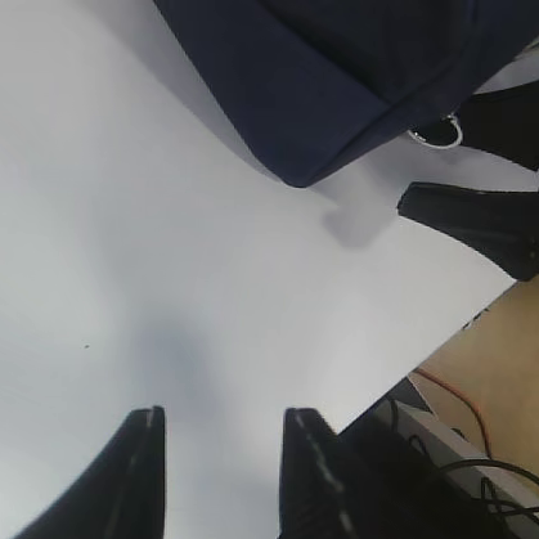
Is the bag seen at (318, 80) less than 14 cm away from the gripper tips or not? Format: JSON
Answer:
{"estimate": false}
